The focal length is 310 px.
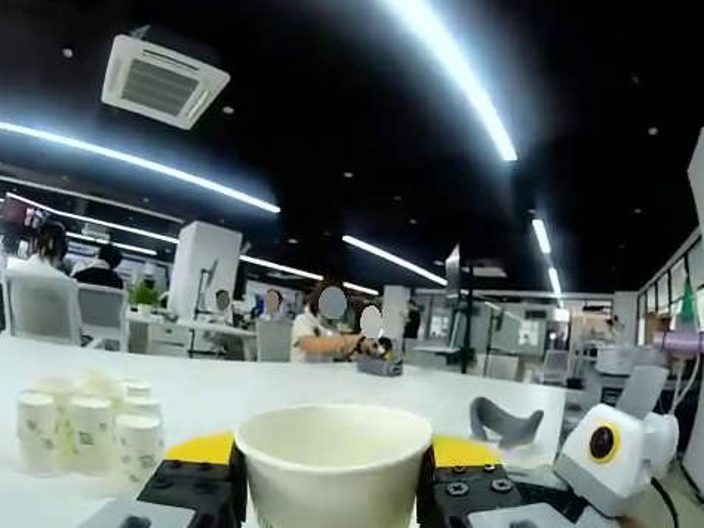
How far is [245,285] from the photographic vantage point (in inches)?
207.95

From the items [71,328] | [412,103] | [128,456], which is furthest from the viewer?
[412,103]

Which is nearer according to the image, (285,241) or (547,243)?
(547,243)

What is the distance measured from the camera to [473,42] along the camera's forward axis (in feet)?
5.383

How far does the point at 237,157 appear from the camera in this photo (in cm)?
340.4

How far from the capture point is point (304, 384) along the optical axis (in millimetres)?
990

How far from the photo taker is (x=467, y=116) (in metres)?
2.415

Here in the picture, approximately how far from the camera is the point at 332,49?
1.939 m

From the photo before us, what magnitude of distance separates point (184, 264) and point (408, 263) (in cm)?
379.2

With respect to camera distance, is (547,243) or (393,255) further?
(393,255)

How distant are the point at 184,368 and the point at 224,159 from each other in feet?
10.389

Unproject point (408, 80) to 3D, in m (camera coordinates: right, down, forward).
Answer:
(0.455, -1.461, 2.165)

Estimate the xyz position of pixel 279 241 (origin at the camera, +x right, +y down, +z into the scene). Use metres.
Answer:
(-1.309, -0.426, 5.576)

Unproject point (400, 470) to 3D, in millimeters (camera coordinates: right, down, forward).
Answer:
(15, 61, 78)

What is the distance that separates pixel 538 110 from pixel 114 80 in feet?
11.204

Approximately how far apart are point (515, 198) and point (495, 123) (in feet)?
5.086

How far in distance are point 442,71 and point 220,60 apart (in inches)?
67.75

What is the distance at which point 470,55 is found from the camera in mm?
1760

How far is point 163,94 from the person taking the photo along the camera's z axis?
1922 millimetres

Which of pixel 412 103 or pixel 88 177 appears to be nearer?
pixel 412 103

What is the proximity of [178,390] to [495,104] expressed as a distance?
2751 millimetres

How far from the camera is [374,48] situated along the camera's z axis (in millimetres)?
1893

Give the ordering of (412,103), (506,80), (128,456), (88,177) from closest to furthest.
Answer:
(128,456)
(506,80)
(412,103)
(88,177)
